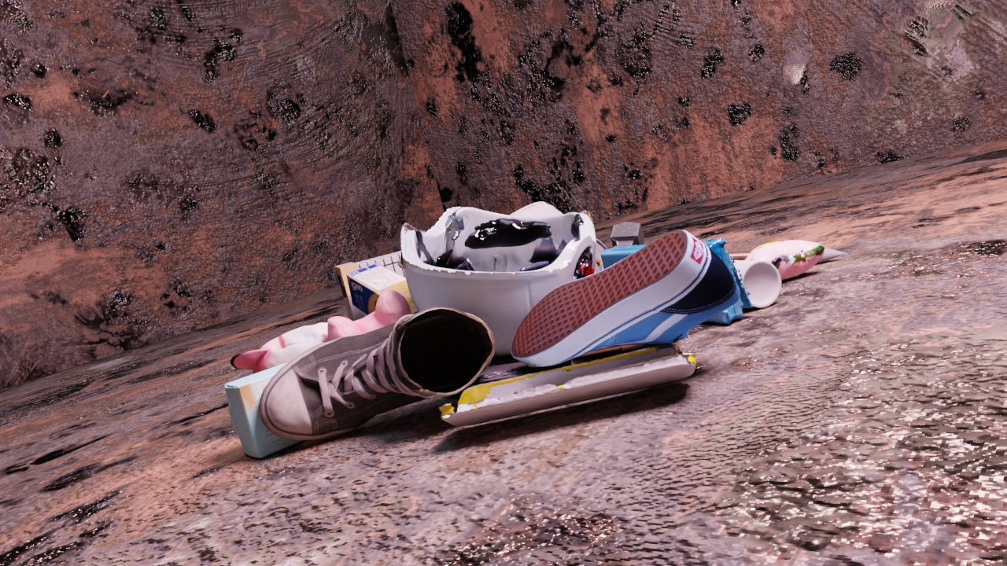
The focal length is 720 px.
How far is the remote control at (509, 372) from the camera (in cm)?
72.9
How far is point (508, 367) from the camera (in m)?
0.766
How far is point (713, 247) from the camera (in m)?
0.837
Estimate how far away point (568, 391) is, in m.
0.600
